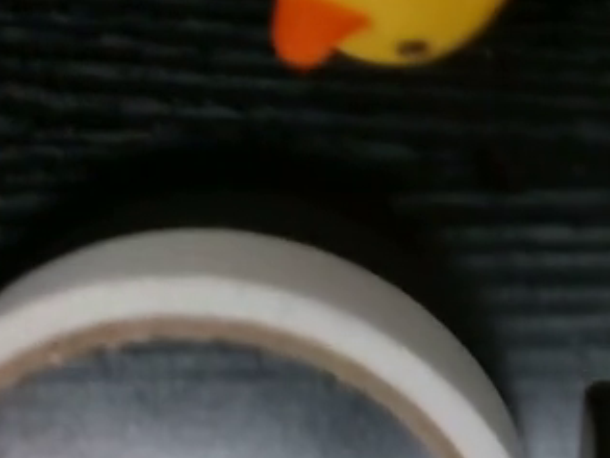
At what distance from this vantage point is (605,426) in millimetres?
99

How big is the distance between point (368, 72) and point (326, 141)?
0.012m

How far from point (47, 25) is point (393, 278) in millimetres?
62

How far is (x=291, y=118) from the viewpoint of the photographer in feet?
0.555

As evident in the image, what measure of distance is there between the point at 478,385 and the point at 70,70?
7.4 centimetres

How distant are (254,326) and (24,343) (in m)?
0.030

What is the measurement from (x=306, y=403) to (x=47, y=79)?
0.203ft

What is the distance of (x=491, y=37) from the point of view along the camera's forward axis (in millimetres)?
165

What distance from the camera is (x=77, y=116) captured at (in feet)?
0.564

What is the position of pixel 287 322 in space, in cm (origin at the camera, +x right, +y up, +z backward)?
(-0.2, -1.2, -15.3)

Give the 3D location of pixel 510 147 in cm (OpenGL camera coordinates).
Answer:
(3.0, 1.2, -16.9)

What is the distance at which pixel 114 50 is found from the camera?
0.556 ft

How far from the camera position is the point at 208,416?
18.2 centimetres

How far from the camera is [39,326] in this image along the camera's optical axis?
15.6 cm

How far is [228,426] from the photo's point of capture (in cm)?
18.2

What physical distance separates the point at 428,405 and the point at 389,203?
32 millimetres

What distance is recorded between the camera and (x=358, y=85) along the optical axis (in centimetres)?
16.8

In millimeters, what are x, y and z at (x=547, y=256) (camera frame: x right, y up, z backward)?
(36, -4, -171)
